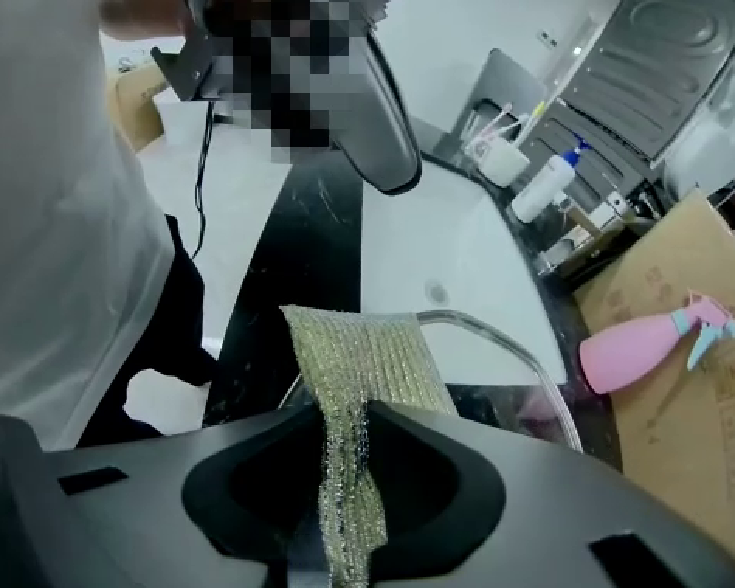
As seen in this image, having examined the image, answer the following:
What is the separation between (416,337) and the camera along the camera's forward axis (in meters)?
0.136

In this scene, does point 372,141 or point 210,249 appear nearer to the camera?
point 372,141

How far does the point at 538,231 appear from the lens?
0.431 m

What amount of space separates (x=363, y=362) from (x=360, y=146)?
102 millimetres

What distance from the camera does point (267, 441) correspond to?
65 millimetres

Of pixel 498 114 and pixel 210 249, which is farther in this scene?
pixel 498 114

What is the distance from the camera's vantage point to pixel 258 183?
143.8cm

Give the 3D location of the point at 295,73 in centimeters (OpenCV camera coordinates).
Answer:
(-2.7, -8.5, 6.7)

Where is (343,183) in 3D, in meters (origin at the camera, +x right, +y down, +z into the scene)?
(-0.028, -0.131, 0.262)

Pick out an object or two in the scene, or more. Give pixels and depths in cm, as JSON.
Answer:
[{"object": "cloth", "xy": [354, 368], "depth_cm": 11.8}]

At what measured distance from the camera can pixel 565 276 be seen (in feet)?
1.217

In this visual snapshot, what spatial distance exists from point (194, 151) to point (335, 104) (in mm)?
2185

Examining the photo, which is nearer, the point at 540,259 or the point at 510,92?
the point at 540,259

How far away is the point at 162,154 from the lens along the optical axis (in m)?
1.292

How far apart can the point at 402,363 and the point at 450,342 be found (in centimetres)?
8.6

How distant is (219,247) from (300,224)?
3.853 feet

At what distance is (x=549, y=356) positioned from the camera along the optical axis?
0.873ft

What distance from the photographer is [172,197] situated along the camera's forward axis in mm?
1158
